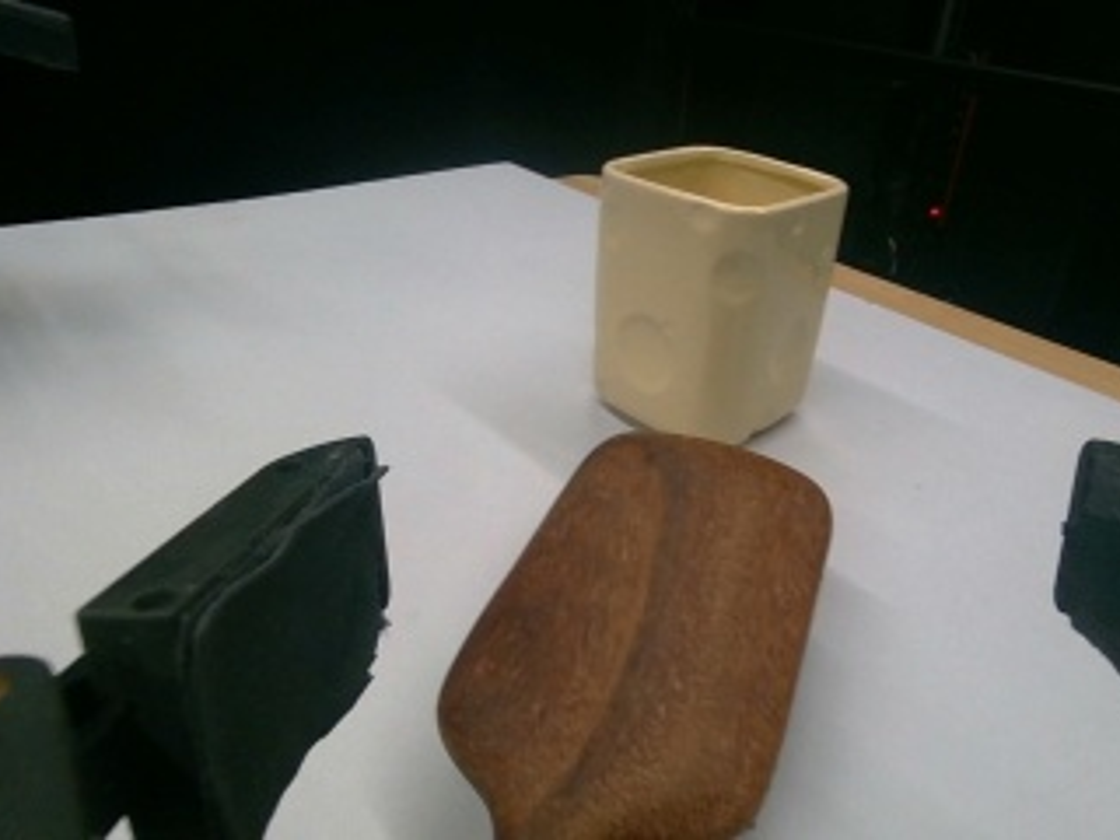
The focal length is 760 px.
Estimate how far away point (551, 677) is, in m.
0.18
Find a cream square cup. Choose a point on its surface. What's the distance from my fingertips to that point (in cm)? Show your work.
Where the fingertips would meet: pixel (713, 464), depth: about 11.2 cm
Cream square cup: pixel (719, 218), depth: about 27.1 cm
Forward = object depth - fingertip depth = 27.1 - 11.2 = 15.9 cm
Right of the fingertips: about 1.5 cm
Down from the fingertips: about -7.8 cm
Total distance = sqrt(forward^2 + right^2 + down^2) = sqrt(15.9^2 + 1.5^2 + (-7.8)^2) = 17.8 cm
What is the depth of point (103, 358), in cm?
35.8
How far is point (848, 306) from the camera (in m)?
0.49
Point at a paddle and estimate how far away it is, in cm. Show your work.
Position in the image: (621, 680)
Opposite edges: (486, 612), (792, 684)
Size in pixels = sqrt((792 - 486)^2 + (684 - 612)^2) = 314 px
Actual size: about 7.9 cm
Depth = focal length * actual size / size in pixels = 760 * 7.9 / 314 = 19.1 cm
